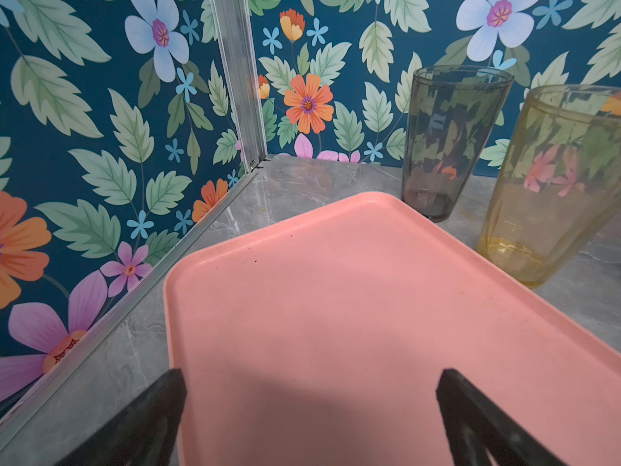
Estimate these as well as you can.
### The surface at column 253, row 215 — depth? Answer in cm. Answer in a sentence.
The z-distance from the camera to the surface at column 253, row 215 is 33.5 cm.

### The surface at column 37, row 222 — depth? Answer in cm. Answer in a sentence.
The z-distance from the camera to the surface at column 37, row 222 is 22.8 cm.

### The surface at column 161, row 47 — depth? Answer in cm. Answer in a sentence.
The z-distance from the camera to the surface at column 161, row 47 is 31.5 cm.

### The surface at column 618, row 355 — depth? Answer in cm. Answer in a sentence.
The z-distance from the camera to the surface at column 618, row 355 is 17.7 cm.

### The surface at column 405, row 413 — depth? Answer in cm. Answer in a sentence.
The z-distance from the camera to the surface at column 405, row 413 is 16.5 cm.

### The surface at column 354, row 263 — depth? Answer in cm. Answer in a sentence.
The z-distance from the camera to the surface at column 354, row 263 is 26.5 cm.

